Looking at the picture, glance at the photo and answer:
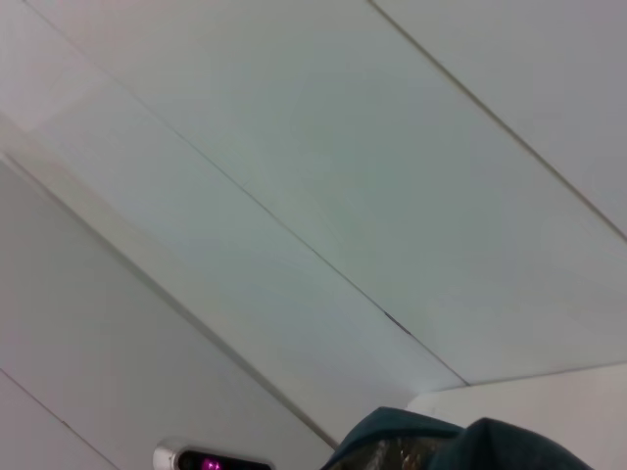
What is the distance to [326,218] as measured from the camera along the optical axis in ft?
2.398

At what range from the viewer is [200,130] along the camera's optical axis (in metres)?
0.757

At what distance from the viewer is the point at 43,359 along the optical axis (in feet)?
4.375

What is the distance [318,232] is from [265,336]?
0.472 metres

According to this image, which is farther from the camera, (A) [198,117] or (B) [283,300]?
(B) [283,300]

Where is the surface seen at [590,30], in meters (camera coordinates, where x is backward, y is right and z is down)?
(-0.385, 0.174, -0.133)

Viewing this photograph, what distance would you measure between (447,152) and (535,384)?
0.323 meters

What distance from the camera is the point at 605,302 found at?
546 mm

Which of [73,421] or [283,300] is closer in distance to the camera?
[283,300]

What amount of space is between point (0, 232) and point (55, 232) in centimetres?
11.4

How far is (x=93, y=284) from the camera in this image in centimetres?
138.8

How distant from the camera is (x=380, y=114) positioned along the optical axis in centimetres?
54.4

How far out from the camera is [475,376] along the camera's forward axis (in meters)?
0.793

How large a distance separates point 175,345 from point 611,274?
1096 mm

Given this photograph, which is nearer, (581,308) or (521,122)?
(521,122)

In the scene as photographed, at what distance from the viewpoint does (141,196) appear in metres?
1.025

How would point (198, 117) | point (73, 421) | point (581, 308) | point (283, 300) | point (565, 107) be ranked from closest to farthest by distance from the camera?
1. point (565, 107)
2. point (581, 308)
3. point (198, 117)
4. point (283, 300)
5. point (73, 421)

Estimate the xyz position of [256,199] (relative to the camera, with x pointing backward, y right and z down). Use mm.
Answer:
(-799, -86, -53)

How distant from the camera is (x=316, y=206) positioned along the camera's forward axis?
0.723 metres

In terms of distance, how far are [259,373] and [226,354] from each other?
3.68 inches

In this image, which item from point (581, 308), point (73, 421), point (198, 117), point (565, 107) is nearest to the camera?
point (565, 107)

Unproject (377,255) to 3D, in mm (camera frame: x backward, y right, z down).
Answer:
(-722, 70, 21)

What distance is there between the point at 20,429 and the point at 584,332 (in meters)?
1.197
